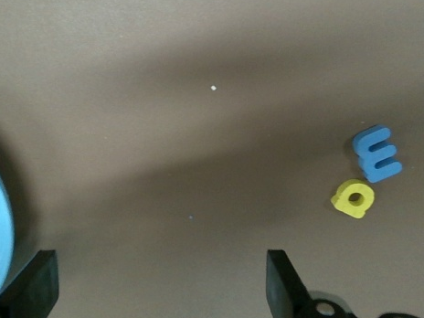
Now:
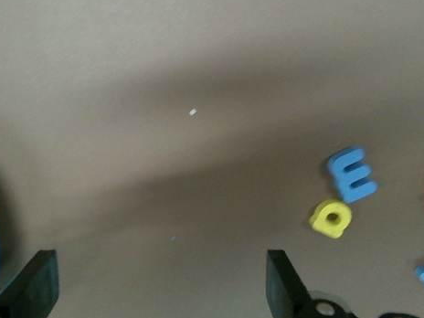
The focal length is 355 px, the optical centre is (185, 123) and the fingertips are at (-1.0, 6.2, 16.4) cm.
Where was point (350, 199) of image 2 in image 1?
[374, 179]
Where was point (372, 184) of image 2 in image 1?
[398, 163]
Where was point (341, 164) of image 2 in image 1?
[366, 143]
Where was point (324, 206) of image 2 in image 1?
[347, 186]
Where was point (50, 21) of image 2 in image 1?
out of view
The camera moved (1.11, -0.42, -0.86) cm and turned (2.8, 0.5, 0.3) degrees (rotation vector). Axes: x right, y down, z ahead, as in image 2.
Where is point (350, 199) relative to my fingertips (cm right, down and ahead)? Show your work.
In image 1: (374, 179)
Lens distortion: small
With the camera's turn undone = (374, 179) rotated by (-2.8, -0.5, -0.3) degrees = (372, 196)
Parallax in x = 372 − 350 = 22 px
Pixels from centre = 372 − 185 = 187 px
Depth = (focal length × move right − pixels from centre × move ahead) / parallax = (355 × 1.11 − 187 × (-0.86)) / 22 = (394.05 − (-160.82)) / 22 = 554.87 / 22 = 25.2 cm
Right of the camera = (x − centre x) × depth / focal length = (350 − 185) × 25.2 / 355 = 11.7 cm
Down from the camera = (y − centre y) × depth / focal length = (199 − 123) × 25.2 / 355 = 5.4 cm
From the fingertips = (right, down, depth) − fingertips = (11.7, 5.4, 25.2) − (-1.0, 6.2, 16.4) = (12.7, -0.8, 8.8) cm
If I closed now, would that point be between the fingertips? no
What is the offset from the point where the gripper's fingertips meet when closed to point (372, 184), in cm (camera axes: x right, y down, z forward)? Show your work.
In image 1: (398, 163)
Lens distortion: small
With the camera's turn undone = (398, 163) rotated by (-2.8, -0.5, -0.3) degrees = (395, 179)
Parallax in x = 395 − 372 = 23 px
Pixels from centre = 395 − 185 = 210 px
Depth = (focal length × move right − pixels from centre × move ahead) / parallax = (355 × 1.11 − 210 × (-0.86)) / 23 = (394.05 − (-180.6)) / 23 = 574.65 / 23 = 25.0 cm
Right of the camera = (x − centre x) × depth / focal length = (372 − 185) × 25.0 / 355 = 13.2 cm
Down from the camera = (y − centre y) × depth / focal length = (184 − 123) × 25.0 / 355 = 4.3 cm
From the fingertips = (right, down, depth) − fingertips = (13.2, 4.3, 25.0) − (-1.0, 6.2, 16.4) = (14.2, -1.9, 8.6) cm
If I closed now, would that point be between the fingertips? no
